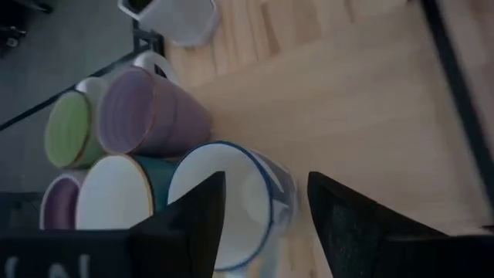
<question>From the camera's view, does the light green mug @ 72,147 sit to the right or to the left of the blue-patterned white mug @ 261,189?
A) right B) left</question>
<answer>B) left</answer>
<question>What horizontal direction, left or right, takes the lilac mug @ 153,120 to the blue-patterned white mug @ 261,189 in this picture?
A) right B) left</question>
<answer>A) right</answer>
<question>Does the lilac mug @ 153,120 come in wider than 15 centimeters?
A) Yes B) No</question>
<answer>B) No</answer>
